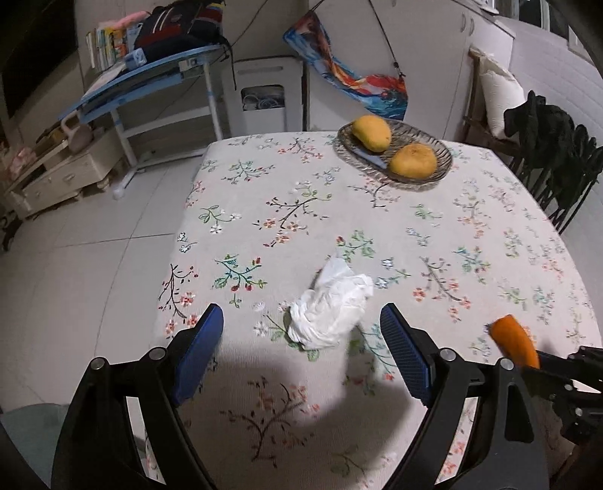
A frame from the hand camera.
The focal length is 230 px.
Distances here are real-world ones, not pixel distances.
Point (258,338) lies at a distance from point (340,114) of about 109.2 cm.
The scene depth at point (458,186) is 23.0 cm.
The segment joining point (458,186) and point (190,126) has a length of 134.9 cm.
The depth of point (341,355) is 12.5 cm.
The range from the camera to point (348,267) is 15.1 cm.
Point (190,126) appears at a camera distance of 110.6 cm.
Along the camera's viewing axis, point (258,338) is 13.1 cm out.
The camera sees point (414,284) at a depth of 15.3 cm.
